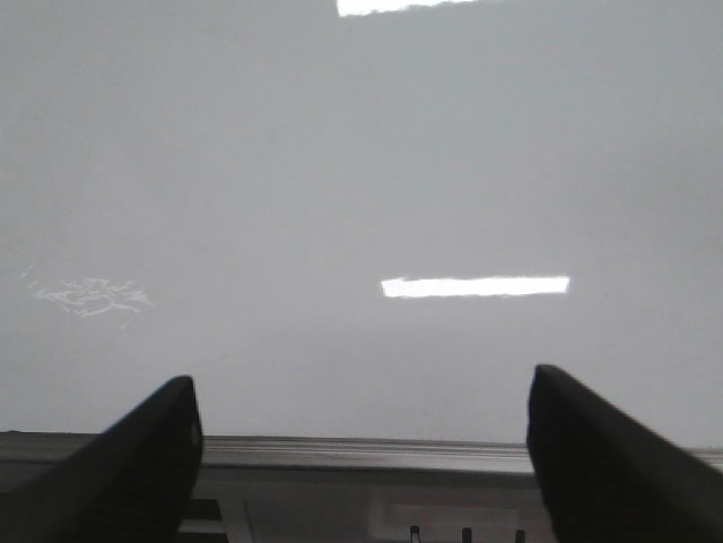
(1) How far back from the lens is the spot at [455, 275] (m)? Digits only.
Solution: 0.352
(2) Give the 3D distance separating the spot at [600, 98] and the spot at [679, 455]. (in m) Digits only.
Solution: 0.313
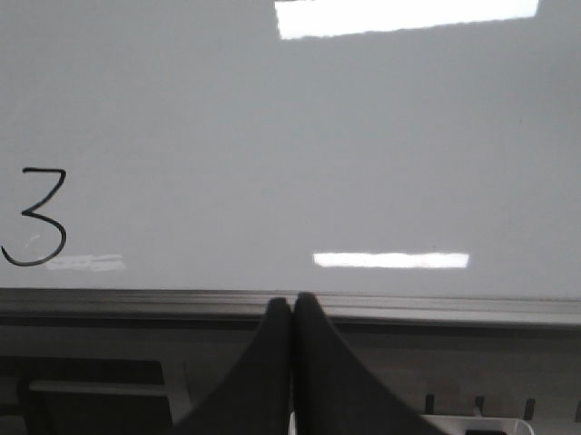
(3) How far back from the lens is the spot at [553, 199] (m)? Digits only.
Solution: 0.307
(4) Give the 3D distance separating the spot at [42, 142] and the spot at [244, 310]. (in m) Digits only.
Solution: 0.221
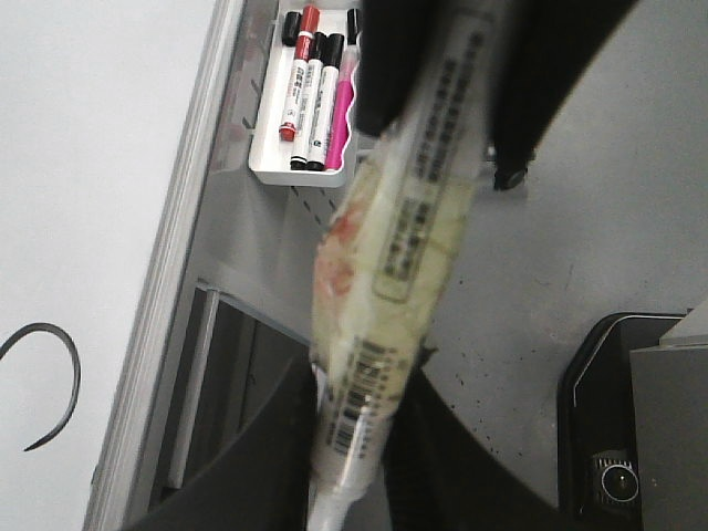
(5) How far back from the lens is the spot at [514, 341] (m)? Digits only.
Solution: 1.024
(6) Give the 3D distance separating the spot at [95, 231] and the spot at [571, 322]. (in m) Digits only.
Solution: 0.919
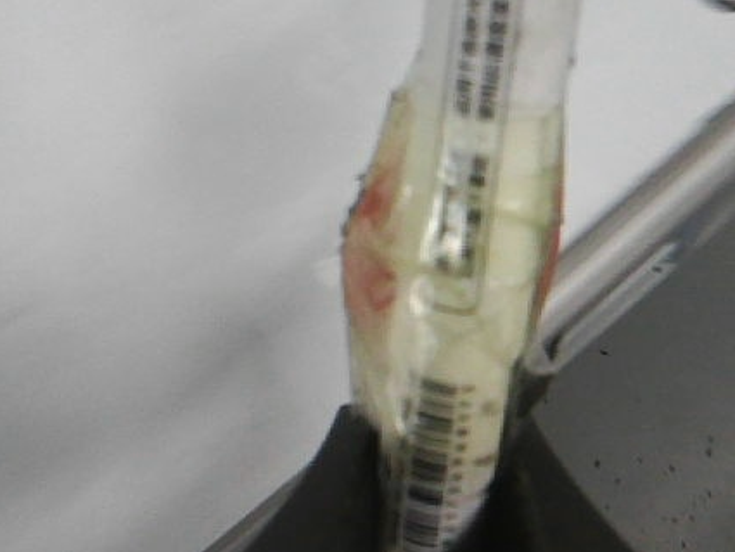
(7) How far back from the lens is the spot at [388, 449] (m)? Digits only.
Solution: 0.095
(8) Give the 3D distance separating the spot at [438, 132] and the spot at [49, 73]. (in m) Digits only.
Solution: 0.092
